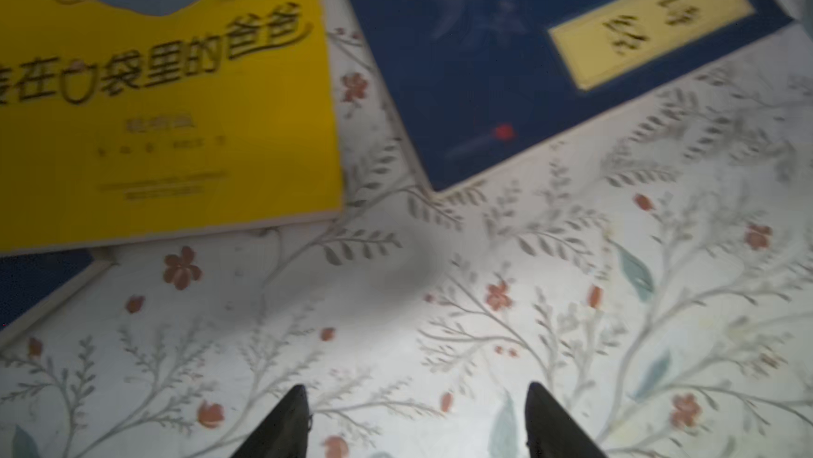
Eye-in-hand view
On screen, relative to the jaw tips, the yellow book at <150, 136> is higher.
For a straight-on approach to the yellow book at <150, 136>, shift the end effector 10.2 centimetres to the left and 6.1 centimetres up.
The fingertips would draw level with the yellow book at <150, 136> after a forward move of 6.0 centimetres.
